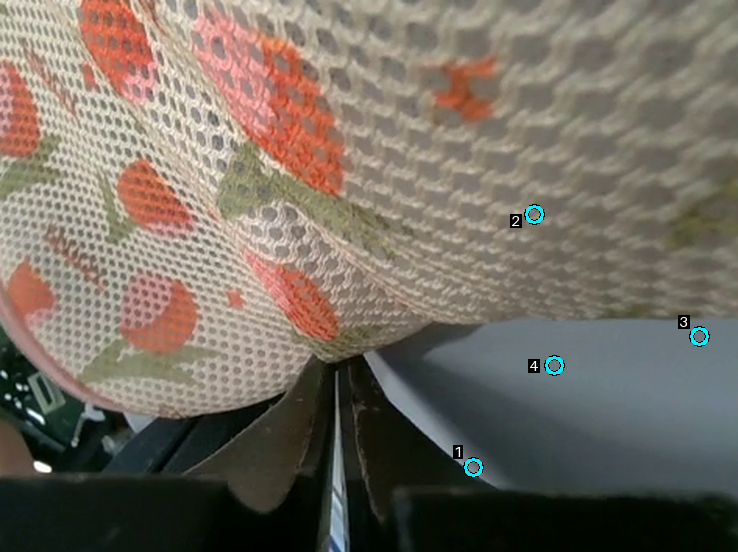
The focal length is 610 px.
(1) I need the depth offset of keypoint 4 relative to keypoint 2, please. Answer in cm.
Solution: 3.2 cm.
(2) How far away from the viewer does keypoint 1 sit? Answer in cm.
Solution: 13.5 cm.
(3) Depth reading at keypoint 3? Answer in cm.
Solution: 6.8 cm.
